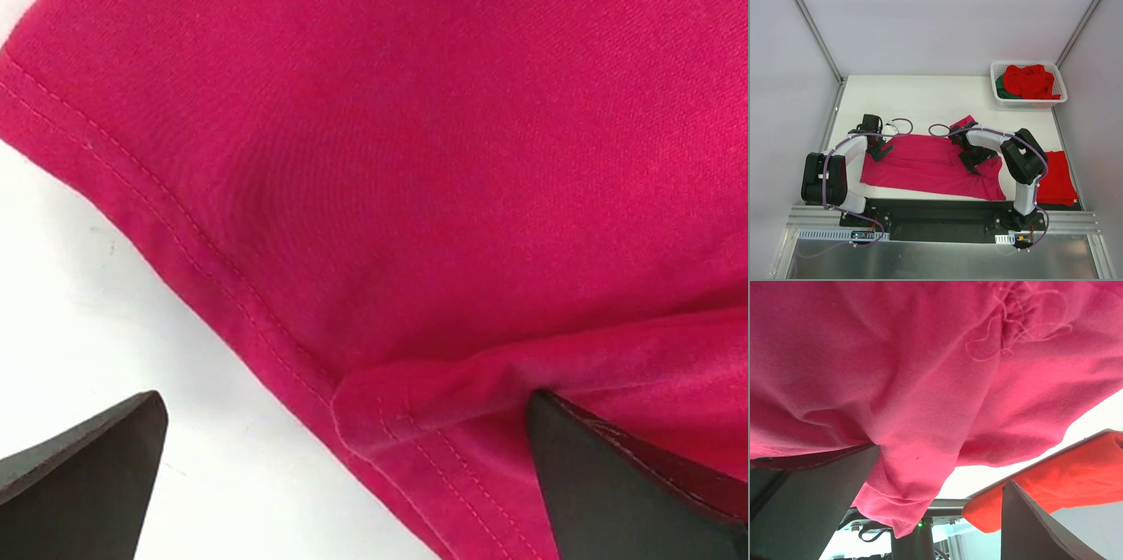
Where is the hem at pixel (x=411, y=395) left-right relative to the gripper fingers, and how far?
Right by 15 mm
